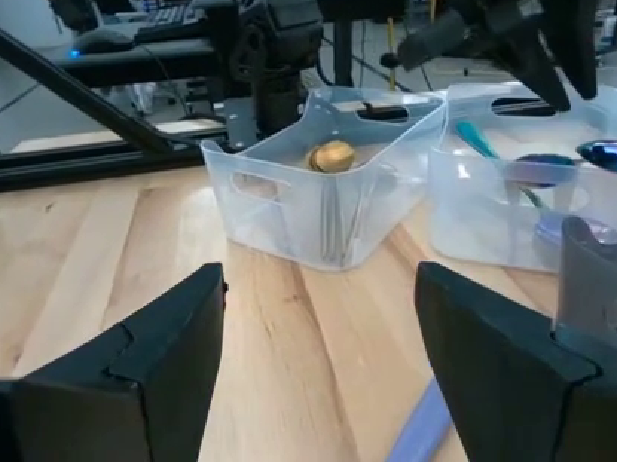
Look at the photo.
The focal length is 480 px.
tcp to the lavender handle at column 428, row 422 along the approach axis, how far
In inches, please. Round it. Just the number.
3
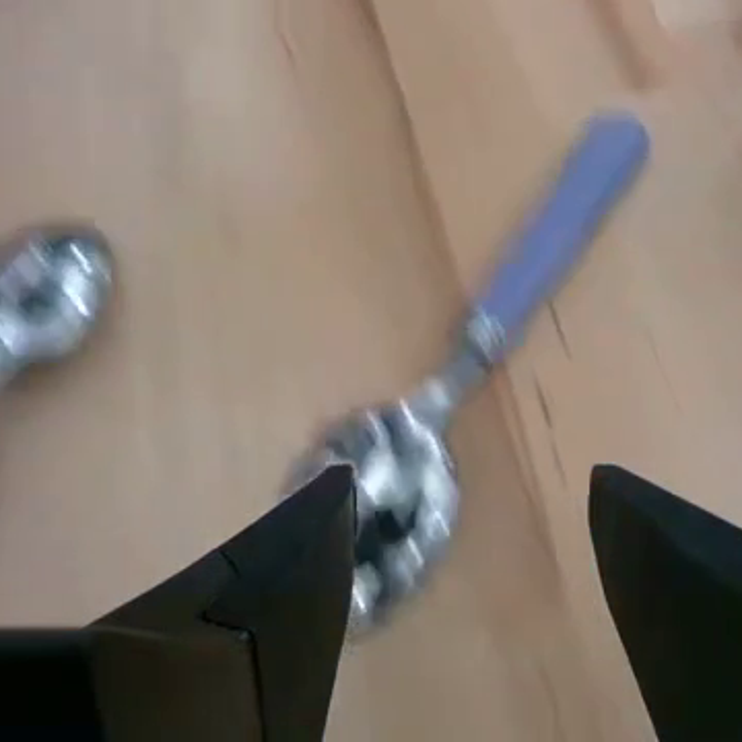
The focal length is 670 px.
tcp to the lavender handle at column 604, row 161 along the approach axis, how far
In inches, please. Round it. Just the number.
4
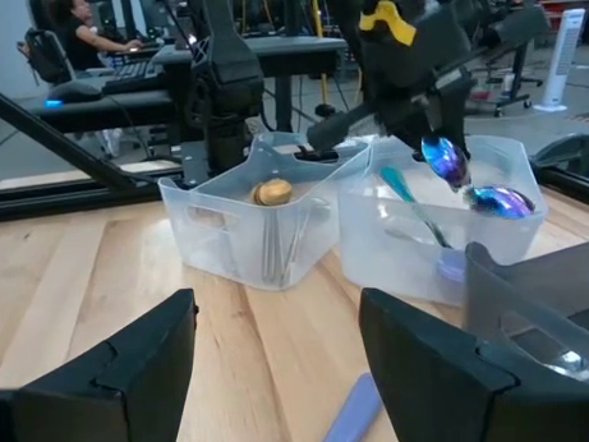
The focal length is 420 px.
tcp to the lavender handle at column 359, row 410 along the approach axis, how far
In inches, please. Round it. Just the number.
3
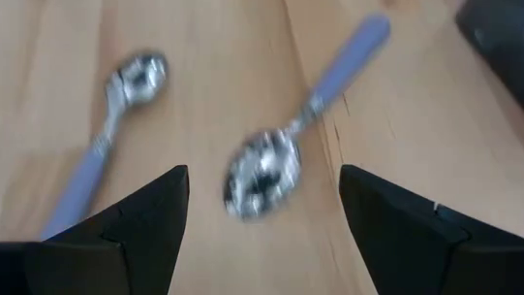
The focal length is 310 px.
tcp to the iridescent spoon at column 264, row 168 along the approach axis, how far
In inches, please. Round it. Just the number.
2
